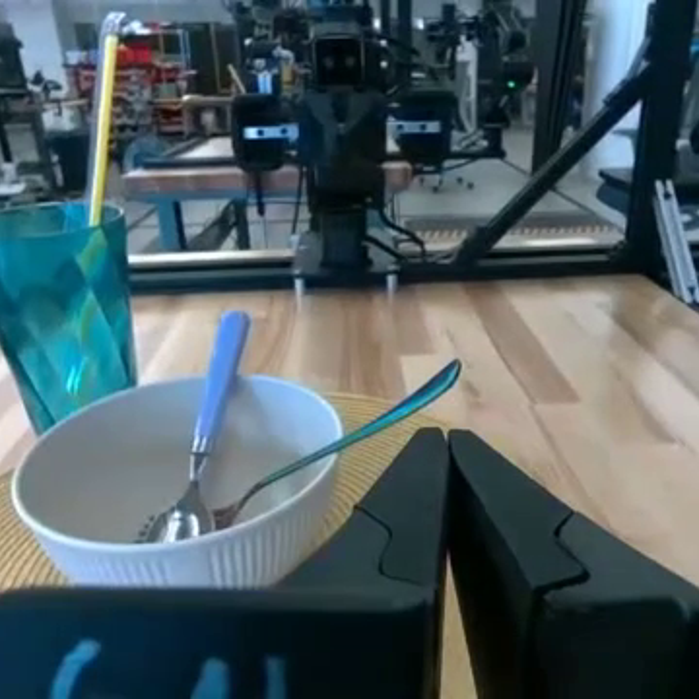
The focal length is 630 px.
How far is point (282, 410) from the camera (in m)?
0.359
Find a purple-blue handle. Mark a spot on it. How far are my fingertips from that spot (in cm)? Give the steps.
Where the fingertips would meet: pixel (455, 467), depth: about 11.0 cm
Purple-blue handle: pixel (233, 321), depth: about 37.8 cm
Forward = object depth - fingertip depth = 37.8 - 11.0 = 26.8 cm
Right of the fingertips: about -10.8 cm
Down from the fingertips: about -4.1 cm
Distance = sqrt(forward^2 + right^2 + down^2) = sqrt(26.8^2 + (-10.8)^2 + (-4.1)^2) = 29.2 cm
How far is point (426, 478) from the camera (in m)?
0.085
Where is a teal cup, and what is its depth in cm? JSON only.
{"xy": [49, 261], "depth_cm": 35.1}
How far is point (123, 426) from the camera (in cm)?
34.8
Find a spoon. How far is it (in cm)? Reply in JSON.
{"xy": [183, 523], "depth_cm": 32.9}
